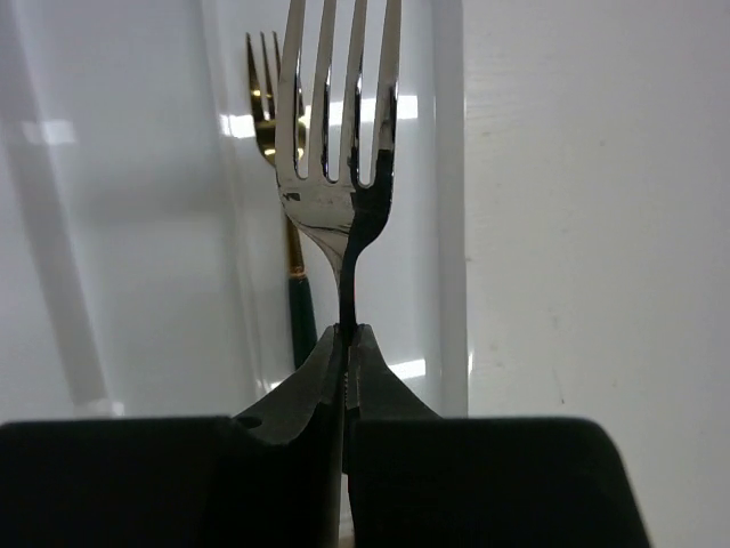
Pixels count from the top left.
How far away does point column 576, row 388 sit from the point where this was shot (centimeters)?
Approximately 28.8 centimeters
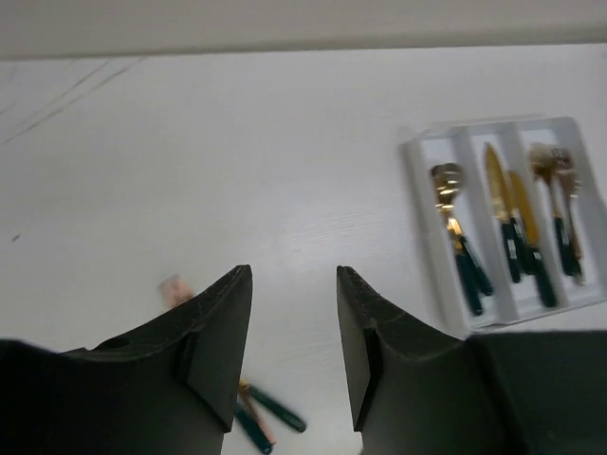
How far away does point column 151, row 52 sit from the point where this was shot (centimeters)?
Approximately 46.5 centimeters
